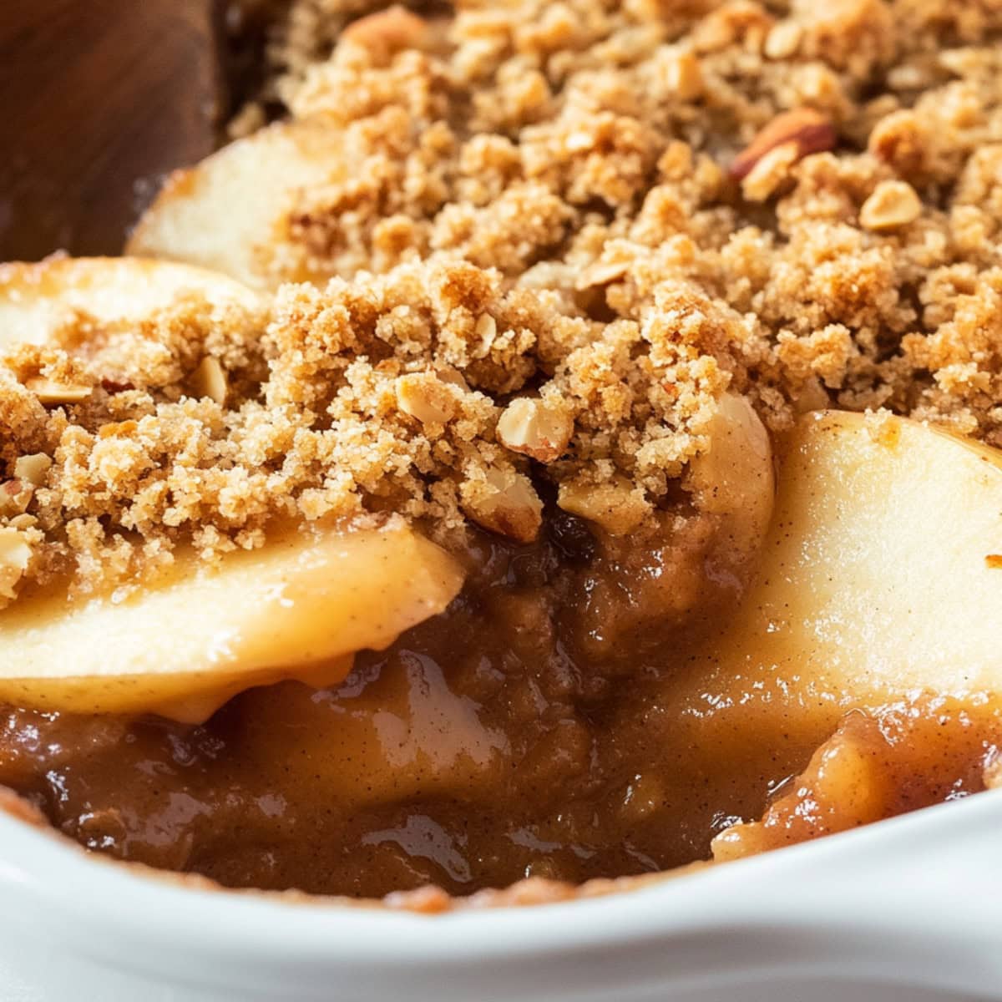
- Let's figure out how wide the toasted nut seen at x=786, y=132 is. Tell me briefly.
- Looks like 0.8 cm.
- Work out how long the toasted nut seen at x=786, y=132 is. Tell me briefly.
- 1.9 cm, roughly.
